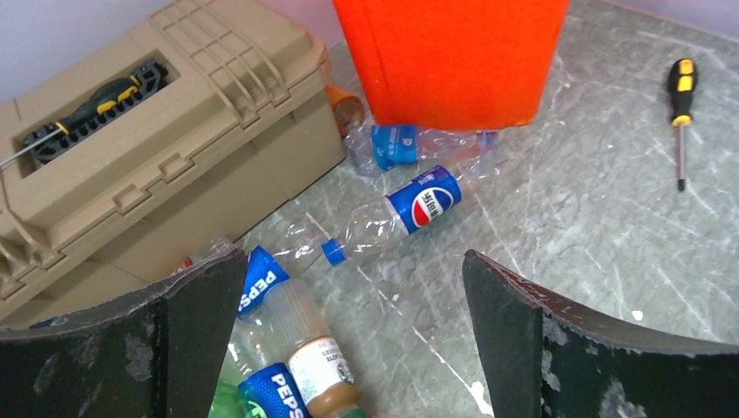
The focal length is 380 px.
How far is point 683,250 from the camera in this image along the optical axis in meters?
0.391

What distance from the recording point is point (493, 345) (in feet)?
0.369

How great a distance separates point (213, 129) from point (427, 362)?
317mm

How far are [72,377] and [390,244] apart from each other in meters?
0.379

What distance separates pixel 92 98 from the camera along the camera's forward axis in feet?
1.210

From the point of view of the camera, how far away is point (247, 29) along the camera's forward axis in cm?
39.0

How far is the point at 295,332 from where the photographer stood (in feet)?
1.253

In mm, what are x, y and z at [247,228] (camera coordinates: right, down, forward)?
(-163, 23, 510)

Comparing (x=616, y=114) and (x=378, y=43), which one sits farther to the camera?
(x=616, y=114)

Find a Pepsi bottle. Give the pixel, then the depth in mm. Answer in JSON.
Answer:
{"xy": [383, 218], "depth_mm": 425}

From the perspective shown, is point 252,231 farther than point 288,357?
Yes

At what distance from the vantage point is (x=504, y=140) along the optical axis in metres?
0.514

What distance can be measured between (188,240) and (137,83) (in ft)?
0.598

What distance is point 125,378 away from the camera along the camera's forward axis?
0.075m

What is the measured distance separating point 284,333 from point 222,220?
169 millimetres

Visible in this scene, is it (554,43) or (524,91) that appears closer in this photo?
(554,43)

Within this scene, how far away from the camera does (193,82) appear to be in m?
0.356

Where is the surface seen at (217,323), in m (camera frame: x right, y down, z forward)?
(-0.049, 0.036, 0.121)
